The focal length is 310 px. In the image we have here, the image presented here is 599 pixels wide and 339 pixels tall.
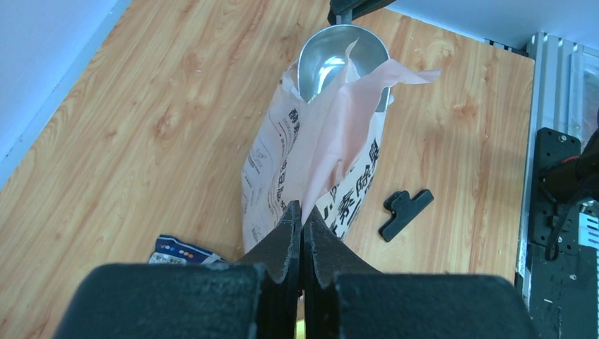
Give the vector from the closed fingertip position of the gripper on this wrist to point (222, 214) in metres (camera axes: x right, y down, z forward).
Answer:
(-0.112, 0.040, 0.269)

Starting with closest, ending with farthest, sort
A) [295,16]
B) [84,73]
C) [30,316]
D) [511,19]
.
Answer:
[30,316], [84,73], [295,16], [511,19]

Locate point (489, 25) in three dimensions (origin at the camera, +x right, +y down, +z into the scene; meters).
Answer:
(0.366, -0.292, 0.598)

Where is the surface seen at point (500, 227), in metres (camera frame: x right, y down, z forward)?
(0.293, 0.082, 0.454)

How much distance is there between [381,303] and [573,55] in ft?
2.530

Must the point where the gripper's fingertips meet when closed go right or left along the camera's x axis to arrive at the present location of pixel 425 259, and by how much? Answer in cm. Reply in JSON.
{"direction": "right", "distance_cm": 17.1}

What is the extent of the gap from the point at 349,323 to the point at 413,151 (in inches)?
18.82

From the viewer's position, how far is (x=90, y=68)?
464 millimetres

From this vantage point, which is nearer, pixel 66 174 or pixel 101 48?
pixel 66 174

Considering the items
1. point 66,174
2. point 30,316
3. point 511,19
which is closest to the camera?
point 30,316

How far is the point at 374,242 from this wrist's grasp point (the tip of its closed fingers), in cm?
30.7

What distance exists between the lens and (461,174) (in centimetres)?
47.4

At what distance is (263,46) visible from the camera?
508 millimetres

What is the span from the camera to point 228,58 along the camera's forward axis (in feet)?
1.621

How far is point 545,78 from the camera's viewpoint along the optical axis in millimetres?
549

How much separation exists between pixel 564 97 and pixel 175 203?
0.674 meters

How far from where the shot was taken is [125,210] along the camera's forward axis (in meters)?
0.407

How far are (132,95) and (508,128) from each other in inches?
23.91

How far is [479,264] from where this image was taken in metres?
0.434

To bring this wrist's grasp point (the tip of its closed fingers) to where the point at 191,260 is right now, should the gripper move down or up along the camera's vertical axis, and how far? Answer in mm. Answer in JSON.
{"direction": "down", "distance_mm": 88}

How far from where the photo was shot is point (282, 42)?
515mm

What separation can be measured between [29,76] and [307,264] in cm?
54.1

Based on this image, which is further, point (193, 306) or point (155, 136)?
point (155, 136)

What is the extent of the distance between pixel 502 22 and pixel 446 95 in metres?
0.230

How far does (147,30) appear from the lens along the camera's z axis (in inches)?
19.48

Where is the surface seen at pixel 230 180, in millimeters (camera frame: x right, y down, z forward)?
(-106, 12, 434)

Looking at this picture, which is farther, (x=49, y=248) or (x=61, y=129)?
(x=61, y=129)
